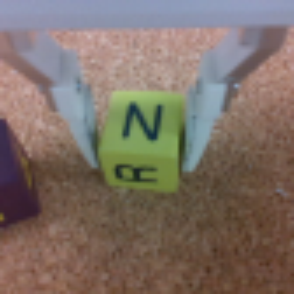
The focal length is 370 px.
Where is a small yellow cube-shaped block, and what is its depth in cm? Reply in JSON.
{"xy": [141, 145], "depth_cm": 15.9}
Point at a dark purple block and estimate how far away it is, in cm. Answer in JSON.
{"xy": [19, 201], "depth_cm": 16.0}
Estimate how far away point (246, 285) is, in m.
0.15
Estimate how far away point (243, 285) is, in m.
0.15
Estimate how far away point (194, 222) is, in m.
0.17
